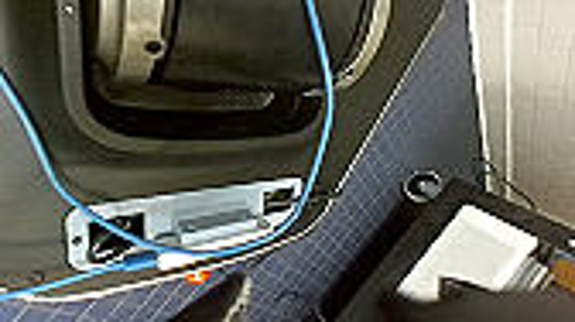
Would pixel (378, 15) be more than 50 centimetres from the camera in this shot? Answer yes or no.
no
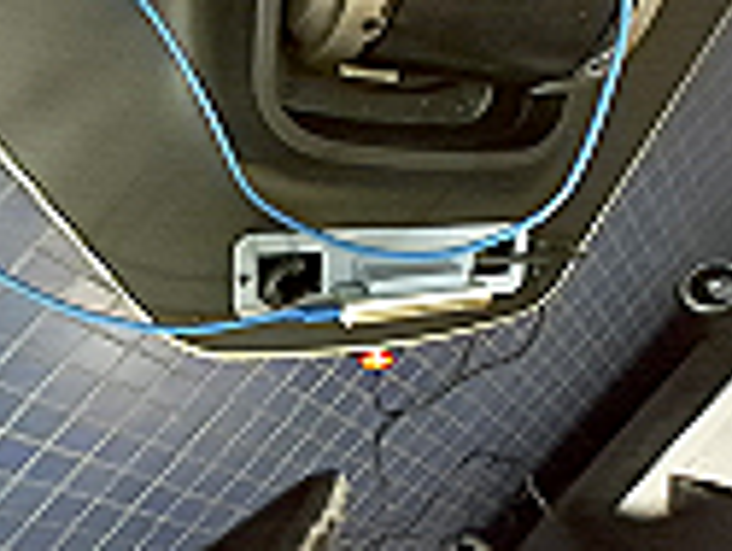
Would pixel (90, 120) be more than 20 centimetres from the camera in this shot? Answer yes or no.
yes
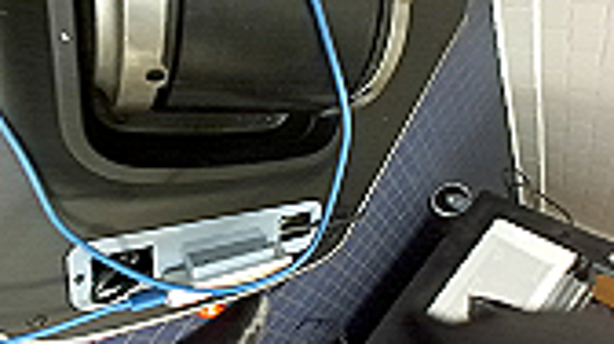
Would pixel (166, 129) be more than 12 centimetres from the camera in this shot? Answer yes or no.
yes
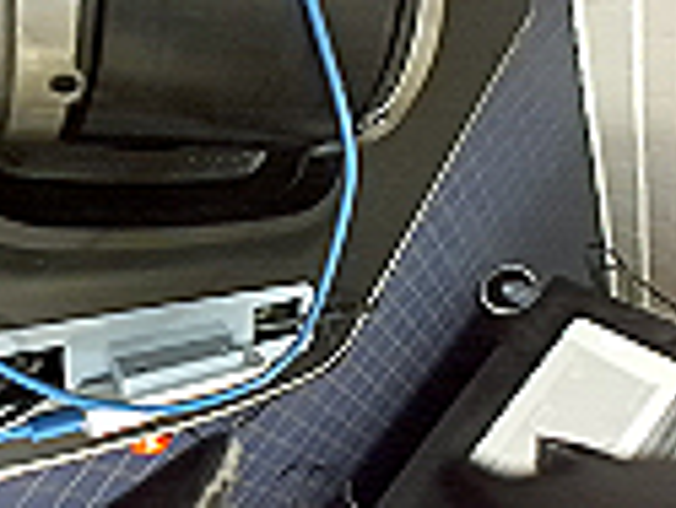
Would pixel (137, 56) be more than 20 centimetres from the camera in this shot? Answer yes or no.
no
